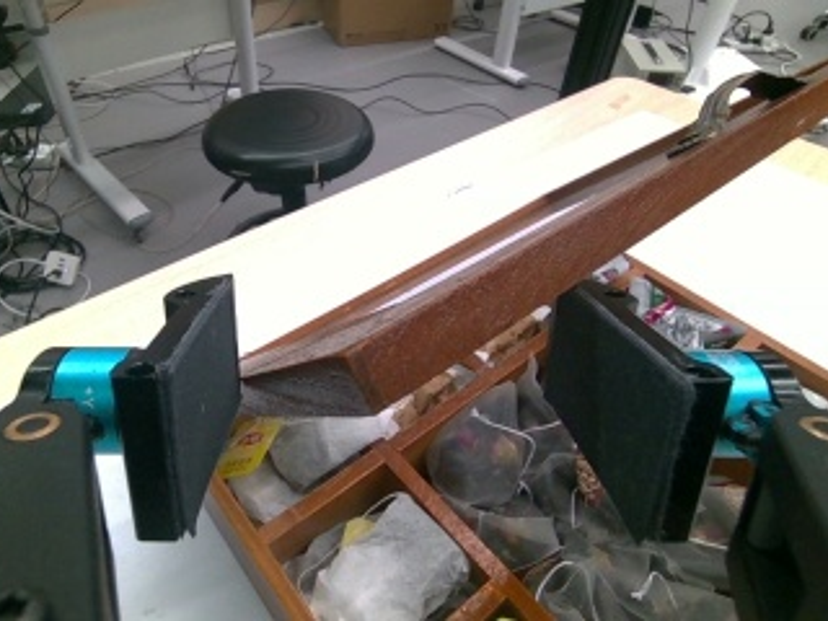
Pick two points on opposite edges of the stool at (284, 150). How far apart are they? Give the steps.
Real size ≈ 29.4 cm
Edge pixels: (203, 150), (371, 150)
Size in the image = 371 - 203 = 168 px
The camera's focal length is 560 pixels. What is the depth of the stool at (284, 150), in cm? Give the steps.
Distance = focal length × real size / size in the image = 560 × 29.4 / 168 = 98.0 cm
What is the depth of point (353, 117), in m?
1.03
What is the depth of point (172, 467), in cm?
7.4
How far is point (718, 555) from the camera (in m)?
0.21
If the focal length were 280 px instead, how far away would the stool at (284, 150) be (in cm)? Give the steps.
Distance = focal length × real size / size in the image = 280 × 29.4 / 168 = 49.0 cm
